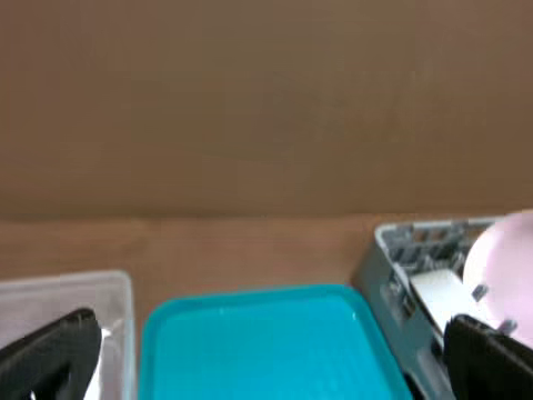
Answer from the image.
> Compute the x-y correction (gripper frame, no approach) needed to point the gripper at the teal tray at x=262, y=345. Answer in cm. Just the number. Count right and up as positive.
-1.7, -29.4
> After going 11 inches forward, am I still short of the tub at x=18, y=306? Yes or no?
No.
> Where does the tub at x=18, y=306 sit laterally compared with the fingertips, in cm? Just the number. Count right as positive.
-27.5
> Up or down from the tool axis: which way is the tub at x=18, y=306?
down
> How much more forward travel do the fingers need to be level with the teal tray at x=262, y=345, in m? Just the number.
0.261
